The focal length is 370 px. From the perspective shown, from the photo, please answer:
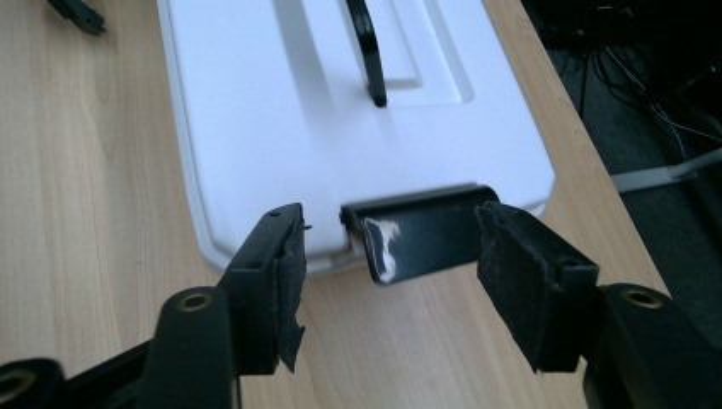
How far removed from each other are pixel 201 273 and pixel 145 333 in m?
0.050

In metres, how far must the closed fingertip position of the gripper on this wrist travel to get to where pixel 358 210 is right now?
0.035

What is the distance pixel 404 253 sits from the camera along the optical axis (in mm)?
142

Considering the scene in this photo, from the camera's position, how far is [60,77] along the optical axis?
11.03 inches

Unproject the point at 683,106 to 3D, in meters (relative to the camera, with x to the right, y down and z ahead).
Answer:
(1.374, -0.415, 1.562)

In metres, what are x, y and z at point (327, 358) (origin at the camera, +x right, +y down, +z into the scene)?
(-0.024, 0.112, 0.268)

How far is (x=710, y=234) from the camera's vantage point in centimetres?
137.1

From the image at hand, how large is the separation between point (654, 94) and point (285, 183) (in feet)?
6.164

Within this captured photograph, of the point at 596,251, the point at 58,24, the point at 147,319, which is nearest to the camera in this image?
the point at 147,319

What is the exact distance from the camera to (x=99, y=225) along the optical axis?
0.835ft

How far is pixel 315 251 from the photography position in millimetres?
148

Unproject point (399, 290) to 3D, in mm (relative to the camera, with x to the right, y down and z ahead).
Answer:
(31, 70, 300)

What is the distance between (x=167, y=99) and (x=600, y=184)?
438 mm

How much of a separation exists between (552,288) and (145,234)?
0.881 ft

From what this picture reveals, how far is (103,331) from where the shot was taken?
235mm

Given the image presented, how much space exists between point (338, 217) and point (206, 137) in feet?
0.207

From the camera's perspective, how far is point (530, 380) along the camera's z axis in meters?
0.307

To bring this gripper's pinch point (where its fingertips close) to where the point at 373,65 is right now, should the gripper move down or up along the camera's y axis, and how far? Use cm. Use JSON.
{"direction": "up", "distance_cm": 6.7}

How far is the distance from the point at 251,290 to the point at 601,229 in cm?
41.7

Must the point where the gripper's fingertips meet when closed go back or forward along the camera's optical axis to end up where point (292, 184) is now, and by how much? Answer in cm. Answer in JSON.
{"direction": "forward", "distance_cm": 4.2}

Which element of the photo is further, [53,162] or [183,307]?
[53,162]

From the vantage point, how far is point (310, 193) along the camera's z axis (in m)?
0.155

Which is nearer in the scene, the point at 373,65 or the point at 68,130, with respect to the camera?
the point at 373,65

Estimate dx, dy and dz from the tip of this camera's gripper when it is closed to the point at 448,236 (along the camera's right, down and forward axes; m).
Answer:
(0.027, 0.006, 0.037)

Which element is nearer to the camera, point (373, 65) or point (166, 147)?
point (373, 65)

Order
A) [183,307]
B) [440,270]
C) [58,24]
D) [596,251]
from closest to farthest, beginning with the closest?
1. [183,307]
2. [440,270]
3. [58,24]
4. [596,251]

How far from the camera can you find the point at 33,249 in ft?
0.783
